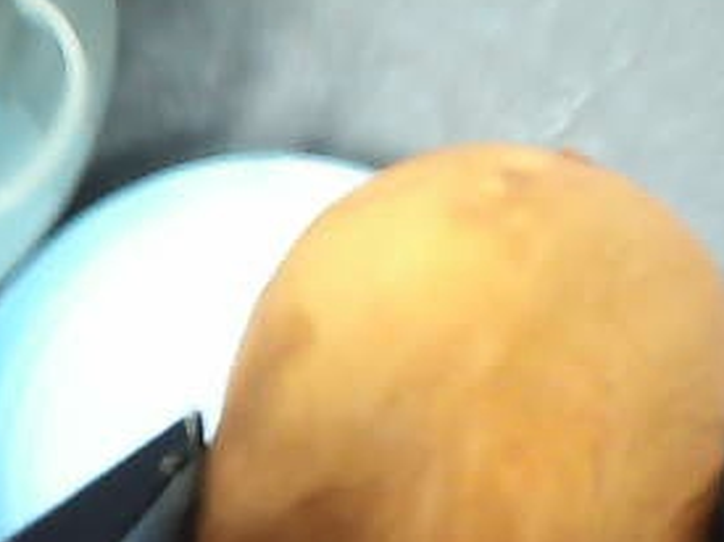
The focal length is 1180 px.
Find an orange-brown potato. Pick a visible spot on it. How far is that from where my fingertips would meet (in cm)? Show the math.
Where the fingertips would meet: at (457, 443), depth ~ 13.4 cm
Orange-brown potato: at (477, 459), depth ~ 9.8 cm
Ahead = object depth - fingertip depth = 9.8 - 13.4 = -3.6 cm
Right of the fingertips ~ 0.2 cm
Down from the fingertips ~ -0.6 cm
Distance = sqrt(ahead**2 + right**2 + down**2) = sqrt((-3.6)**2 + 0.2**2 + (-0.6)**2) = 3.7 cm
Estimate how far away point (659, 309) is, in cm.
11.0
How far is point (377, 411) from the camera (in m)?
0.100
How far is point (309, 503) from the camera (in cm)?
9.9
